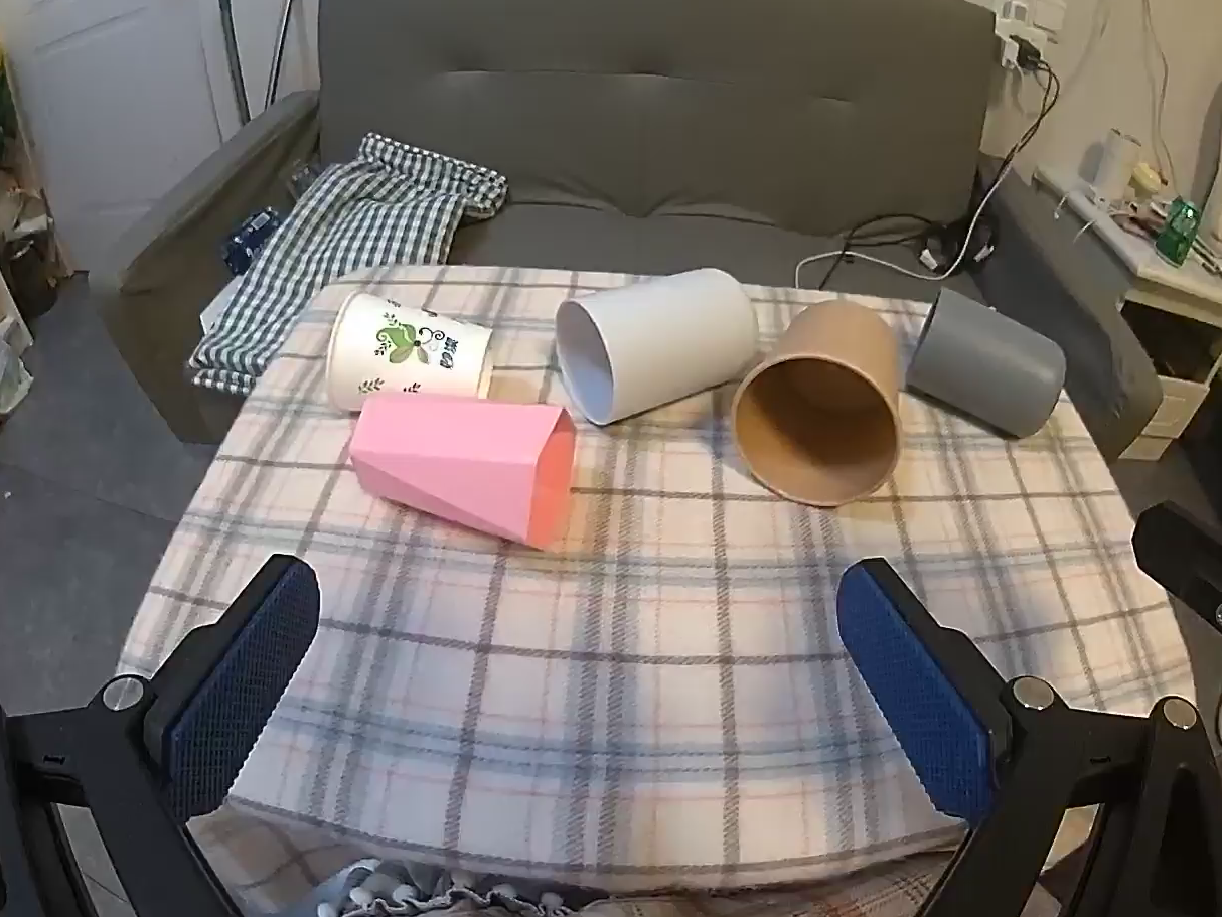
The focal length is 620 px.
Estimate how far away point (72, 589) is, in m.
0.742
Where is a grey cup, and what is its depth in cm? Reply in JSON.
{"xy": [985, 374], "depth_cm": 32.4}
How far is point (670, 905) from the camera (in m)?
0.178
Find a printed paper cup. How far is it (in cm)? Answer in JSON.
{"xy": [412, 354], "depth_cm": 30.8}
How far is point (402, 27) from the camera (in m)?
0.864
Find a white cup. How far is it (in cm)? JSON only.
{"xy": [653, 344], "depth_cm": 31.4}
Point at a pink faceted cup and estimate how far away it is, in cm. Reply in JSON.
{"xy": [467, 470], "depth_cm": 25.6}
